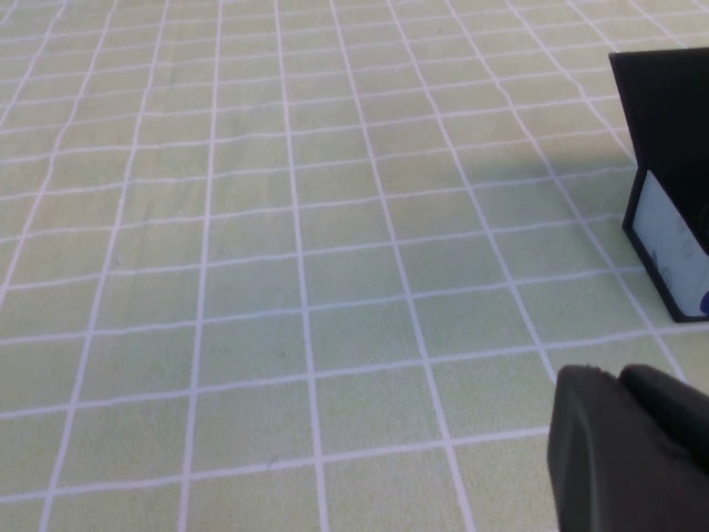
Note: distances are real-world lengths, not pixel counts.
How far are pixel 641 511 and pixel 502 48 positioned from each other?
1.656 ft

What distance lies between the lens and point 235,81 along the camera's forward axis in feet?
1.695

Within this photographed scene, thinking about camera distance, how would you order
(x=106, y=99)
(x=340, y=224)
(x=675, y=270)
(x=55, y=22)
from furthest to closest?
1. (x=55, y=22)
2. (x=106, y=99)
3. (x=340, y=224)
4. (x=675, y=270)

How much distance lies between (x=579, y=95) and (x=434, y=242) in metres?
0.184

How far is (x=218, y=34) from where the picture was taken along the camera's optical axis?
1.921 feet

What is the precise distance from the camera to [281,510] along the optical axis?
25.5 centimetres

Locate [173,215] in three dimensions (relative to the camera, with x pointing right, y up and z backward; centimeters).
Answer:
(-10.4, 3.5, -39.5)

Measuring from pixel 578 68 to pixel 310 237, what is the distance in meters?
0.258

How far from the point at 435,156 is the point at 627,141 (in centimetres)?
11.8

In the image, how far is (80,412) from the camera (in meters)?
0.296

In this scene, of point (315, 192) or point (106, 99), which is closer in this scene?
point (315, 192)

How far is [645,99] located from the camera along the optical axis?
31.1 centimetres

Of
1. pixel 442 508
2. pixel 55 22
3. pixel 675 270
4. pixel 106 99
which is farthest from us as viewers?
pixel 55 22

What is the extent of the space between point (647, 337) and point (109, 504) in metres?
0.239

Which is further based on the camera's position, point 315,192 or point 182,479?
point 315,192

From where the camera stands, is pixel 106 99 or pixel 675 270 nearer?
pixel 675 270

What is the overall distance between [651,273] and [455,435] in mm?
136

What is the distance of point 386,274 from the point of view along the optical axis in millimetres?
346

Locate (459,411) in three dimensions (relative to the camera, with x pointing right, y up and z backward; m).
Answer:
(0.046, -0.058, -0.282)

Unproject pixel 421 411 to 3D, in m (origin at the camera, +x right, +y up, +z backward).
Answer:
(0.030, -0.058, -0.283)

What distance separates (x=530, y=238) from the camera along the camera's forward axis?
0.358 m

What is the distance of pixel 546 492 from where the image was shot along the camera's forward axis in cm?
25.3

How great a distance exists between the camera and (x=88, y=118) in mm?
486
